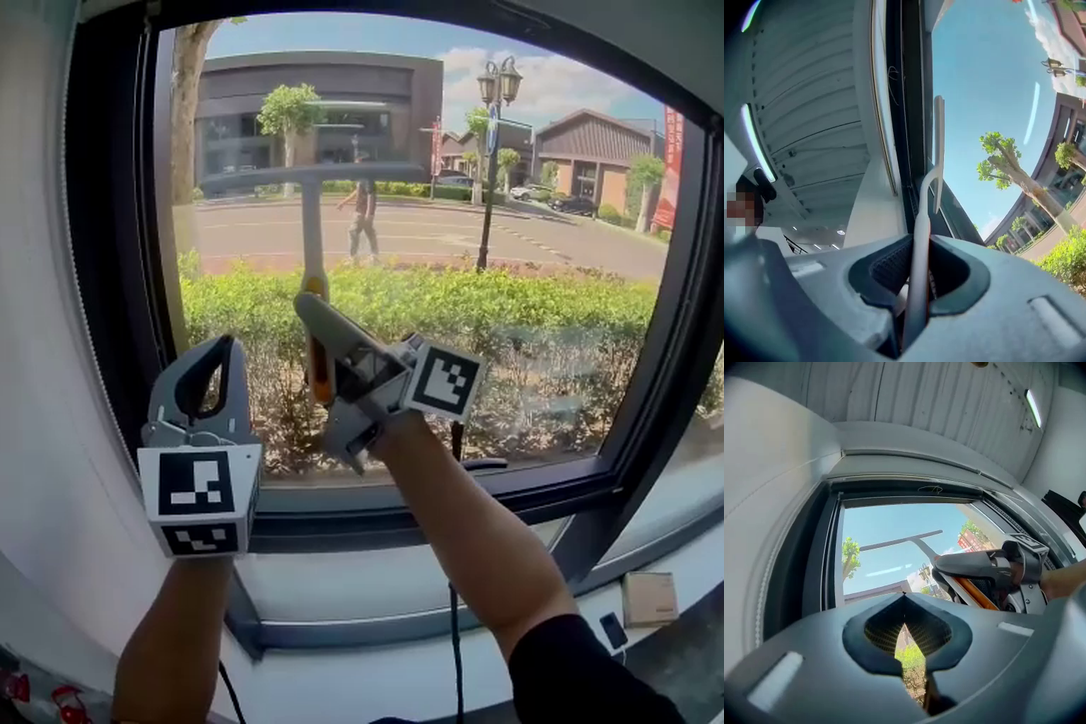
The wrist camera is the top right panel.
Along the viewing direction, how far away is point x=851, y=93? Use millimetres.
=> It's about 952 millimetres away.
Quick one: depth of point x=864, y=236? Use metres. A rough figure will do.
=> 0.34 metres, roughly.
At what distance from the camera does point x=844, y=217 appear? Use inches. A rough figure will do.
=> The depth is 76 inches.
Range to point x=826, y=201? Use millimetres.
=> The camera is 1723 millimetres from point x=826, y=201.
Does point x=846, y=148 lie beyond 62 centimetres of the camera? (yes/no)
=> Yes.
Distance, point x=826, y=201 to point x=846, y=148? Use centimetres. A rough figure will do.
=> The distance is about 109 centimetres.
